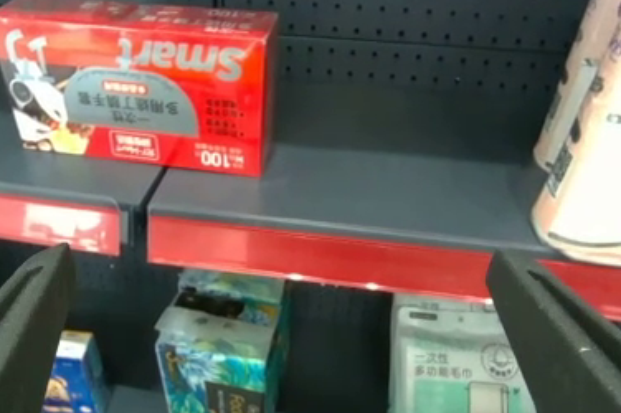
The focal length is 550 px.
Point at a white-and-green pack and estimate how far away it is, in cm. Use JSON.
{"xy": [463, 405], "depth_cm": 68.5}
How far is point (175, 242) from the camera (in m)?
0.446
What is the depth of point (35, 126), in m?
0.494
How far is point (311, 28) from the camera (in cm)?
59.9
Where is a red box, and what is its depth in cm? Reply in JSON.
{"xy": [139, 80], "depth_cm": 44.6}
